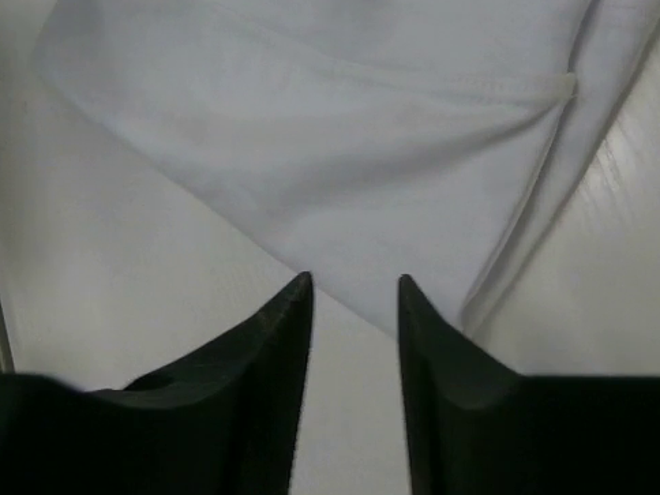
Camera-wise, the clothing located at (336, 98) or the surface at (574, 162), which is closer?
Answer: The surface at (574, 162)
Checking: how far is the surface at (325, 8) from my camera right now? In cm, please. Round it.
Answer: 25 centimetres
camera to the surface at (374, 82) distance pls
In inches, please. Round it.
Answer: 9 inches
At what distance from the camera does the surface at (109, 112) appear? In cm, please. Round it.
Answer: 34 centimetres
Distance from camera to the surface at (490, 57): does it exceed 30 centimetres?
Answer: No
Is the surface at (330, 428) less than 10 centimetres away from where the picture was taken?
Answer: No
